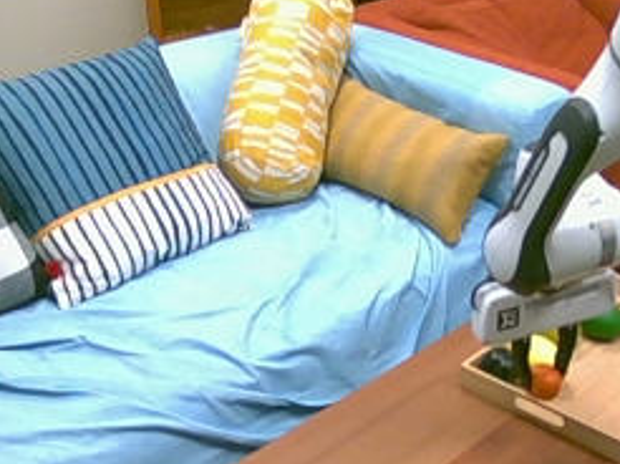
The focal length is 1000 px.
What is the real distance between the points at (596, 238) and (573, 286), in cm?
18.7
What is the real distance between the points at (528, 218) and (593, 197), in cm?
10.1
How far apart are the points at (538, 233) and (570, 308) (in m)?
0.27
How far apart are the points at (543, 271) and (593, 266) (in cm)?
7.6
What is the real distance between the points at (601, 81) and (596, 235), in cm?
19.5
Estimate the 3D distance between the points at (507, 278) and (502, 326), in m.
0.17
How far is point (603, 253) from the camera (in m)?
1.12
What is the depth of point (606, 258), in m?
1.13
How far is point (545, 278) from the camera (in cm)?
109.4
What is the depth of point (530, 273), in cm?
109.2
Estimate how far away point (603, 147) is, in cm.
96.7
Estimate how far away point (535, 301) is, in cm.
128.1
